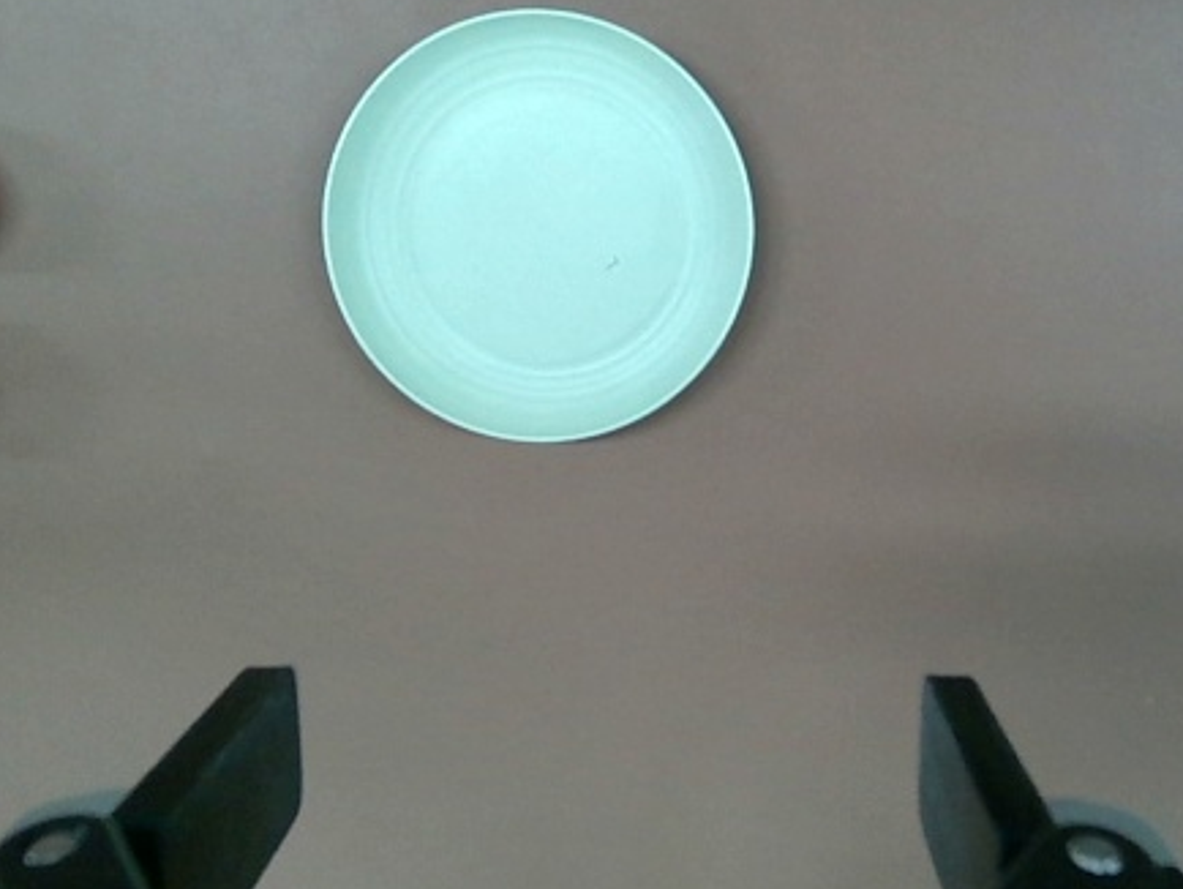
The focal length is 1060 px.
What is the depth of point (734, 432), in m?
0.592
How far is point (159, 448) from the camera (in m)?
0.602
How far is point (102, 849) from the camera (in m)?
0.107
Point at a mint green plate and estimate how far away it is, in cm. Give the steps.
Pixel: (538, 208)
Edges: (325, 226), (753, 226)
Size in pixels = 753 - 325 = 428 px
Actual size ≈ 22.8 cm
Depth = focal length × actual size / size in pixels = 1060 × 22.8 / 428 = 56.5 cm
